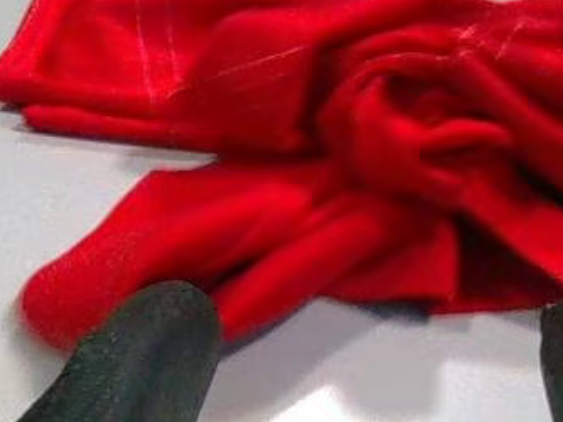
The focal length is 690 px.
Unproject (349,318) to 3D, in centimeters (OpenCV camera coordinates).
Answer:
(2.0, 3.2, 20.2)

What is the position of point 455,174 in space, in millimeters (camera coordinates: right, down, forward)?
(55, -11, 215)

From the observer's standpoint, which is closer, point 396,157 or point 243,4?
point 396,157

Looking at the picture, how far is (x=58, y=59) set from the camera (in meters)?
0.305

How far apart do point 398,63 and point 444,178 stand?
0.048 metres

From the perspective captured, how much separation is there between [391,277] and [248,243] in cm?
4.6

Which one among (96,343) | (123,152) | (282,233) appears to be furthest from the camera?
(123,152)

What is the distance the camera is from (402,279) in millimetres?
212

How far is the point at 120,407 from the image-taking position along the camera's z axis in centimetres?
6.8

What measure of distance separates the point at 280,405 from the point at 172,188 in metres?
0.098

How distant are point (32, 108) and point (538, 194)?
0.641ft

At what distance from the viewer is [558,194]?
251 mm

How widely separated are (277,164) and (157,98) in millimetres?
66

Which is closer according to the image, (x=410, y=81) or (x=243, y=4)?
(x=410, y=81)

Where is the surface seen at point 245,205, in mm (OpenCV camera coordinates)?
(-11, -1, 207)

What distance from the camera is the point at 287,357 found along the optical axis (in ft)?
0.620

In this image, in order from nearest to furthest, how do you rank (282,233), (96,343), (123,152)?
(96,343), (282,233), (123,152)

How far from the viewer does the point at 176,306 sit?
0.298ft

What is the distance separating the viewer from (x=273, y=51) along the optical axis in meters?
0.242

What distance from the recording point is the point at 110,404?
0.223 ft

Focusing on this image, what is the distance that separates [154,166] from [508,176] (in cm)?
12.9

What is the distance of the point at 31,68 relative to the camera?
29.4 centimetres
